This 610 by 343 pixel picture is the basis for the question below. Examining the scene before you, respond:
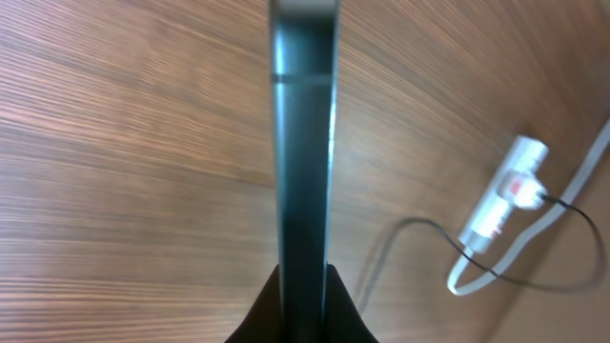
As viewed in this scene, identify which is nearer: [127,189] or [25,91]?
[25,91]

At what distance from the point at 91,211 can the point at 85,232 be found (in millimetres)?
19

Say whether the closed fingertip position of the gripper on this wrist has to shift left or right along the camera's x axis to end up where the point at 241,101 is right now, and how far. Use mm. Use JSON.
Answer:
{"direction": "left", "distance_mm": 54}

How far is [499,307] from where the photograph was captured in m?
0.748

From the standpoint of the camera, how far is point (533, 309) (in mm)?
751

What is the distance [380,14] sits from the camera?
0.968 ft

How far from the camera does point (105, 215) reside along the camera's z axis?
0.815 feet

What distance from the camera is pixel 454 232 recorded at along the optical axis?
1.672ft

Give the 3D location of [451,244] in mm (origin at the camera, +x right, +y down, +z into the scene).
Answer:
(246, 121, 520)

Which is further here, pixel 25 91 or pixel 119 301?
pixel 119 301

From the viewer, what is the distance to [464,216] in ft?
1.659

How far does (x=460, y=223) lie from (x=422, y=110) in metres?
0.242

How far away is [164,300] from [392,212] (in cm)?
28.8

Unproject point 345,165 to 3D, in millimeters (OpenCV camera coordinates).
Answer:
(44, -8, 346)

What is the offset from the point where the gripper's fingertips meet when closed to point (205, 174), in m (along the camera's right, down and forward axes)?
(-0.088, -0.032, 0.180)

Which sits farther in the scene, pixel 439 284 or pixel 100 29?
pixel 439 284

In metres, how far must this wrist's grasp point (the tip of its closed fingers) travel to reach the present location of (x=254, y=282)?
0.275

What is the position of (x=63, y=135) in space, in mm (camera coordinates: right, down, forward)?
(-171, -26, 216)

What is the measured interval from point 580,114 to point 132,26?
0.715 metres

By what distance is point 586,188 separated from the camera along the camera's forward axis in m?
0.702

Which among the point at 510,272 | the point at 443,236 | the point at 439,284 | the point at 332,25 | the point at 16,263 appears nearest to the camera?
the point at 332,25

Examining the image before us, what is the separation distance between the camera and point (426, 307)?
568 millimetres

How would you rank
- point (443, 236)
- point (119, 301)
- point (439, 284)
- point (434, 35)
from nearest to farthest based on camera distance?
point (119, 301), point (434, 35), point (443, 236), point (439, 284)

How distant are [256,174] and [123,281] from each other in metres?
0.154

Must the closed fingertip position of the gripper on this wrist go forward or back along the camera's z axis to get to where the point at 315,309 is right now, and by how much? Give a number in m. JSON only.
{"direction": "back", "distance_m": 0.033}

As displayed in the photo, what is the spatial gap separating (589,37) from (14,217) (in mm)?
740

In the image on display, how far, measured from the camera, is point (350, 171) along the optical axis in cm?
35.3
